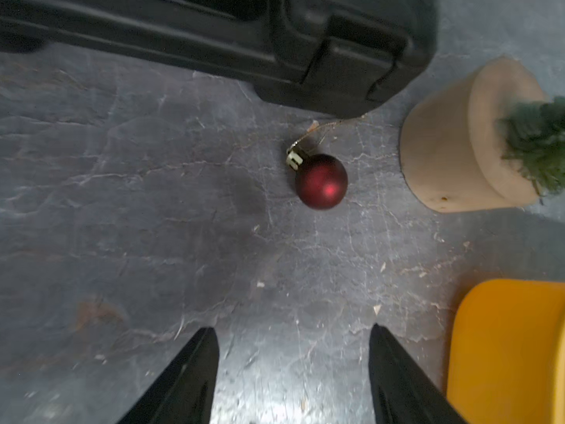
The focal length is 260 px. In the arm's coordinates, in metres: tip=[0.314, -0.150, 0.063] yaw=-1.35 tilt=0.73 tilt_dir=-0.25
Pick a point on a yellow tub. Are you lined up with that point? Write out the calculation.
Yellow tub: at (555, 374)
Going straight down, the gripper lands at: (257, 337)
Offset right in the image ~ 0.125 m
Offset up in the image ~ -0.014 m
Image right, in the arm's axes = (cos(yaw), sin(yaw)) = (cos(-1.35), sin(-1.35)) = (0.219, -0.976)
Image up, in the arm's axes = (-sin(yaw), cos(yaw)) = (0.976, 0.219)
Move = offset right * image right + offset up * image up = 0.125 * (0.219, -0.976) + (-0.014) * (0.976, 0.219) = (0.014, -0.125) m
Goal = tip + move = (0.314, -0.150) + (0.014, -0.125) = (0.328, -0.275) m
Length of the move = sqrt(0.014**2 + (-0.125)**2) = 0.126 m
Lined up (within 0.02 m)? 0.126 >= 0.02, so no
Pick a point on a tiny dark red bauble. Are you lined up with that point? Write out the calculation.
Tiny dark red bauble: at (321, 173)
Going straight down, the gripper lands at: (257, 337)
Offset right in the image ~ 0.025 m
Offset up in the image ~ 0.076 m
Image right, in the arm's axes = (cos(yaw), sin(yaw)) = (cos(-1.35), sin(-1.35)) = (0.219, -0.976)
Image up, in the arm's axes = (-sin(yaw), cos(yaw)) = (0.976, 0.219)
Move = offset right * image right + offset up * image up = 0.025 * (0.219, -0.976) + 0.076 * (0.976, 0.219) = (0.080, -0.008) m
Goal = tip + move = (0.314, -0.150) + (0.080, -0.008) = (0.394, -0.158) m
Length of the move = sqrt(0.080**2 + (-0.008)**2) = 0.080 m
Lined up (within 0.02 m)? 0.080 >= 0.02, so no
